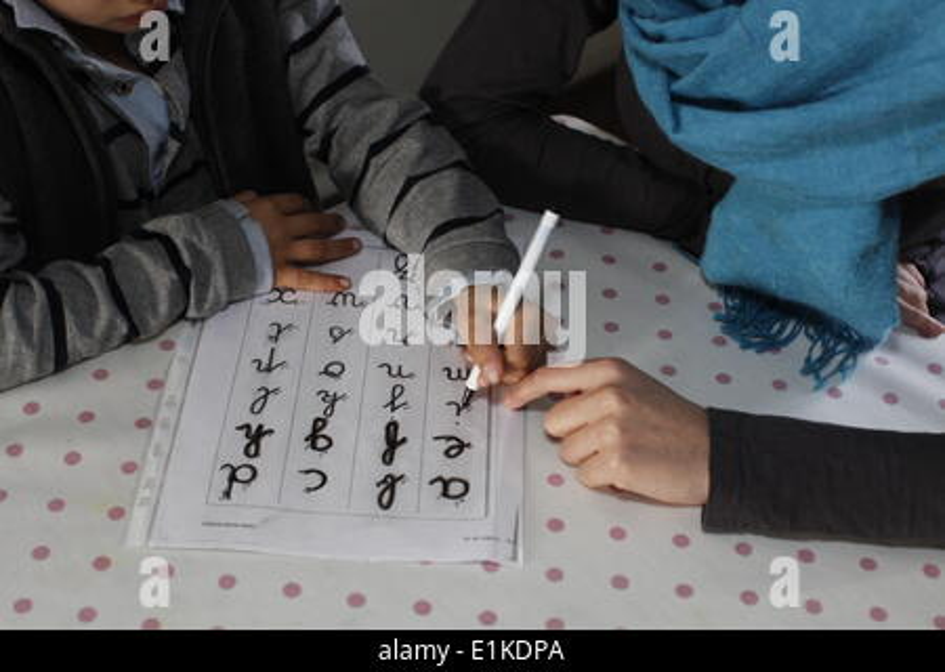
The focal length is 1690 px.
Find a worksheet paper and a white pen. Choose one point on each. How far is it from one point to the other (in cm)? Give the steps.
Worksheet paper: at (334, 439), depth ≈ 103.4 cm
White pen: at (515, 292), depth ≈ 105.7 cm
Gap in the image plane ≈ 14.3 cm
Depth gap = 105.7 − 103.4 = 2.3 cm
Total distance = √(gap in the image plane² + depth gap²) = √(14.3² + 2.3²) = 14.5 cm
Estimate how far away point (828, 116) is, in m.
1.118
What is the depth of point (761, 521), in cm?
100.6
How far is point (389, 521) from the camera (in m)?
0.996
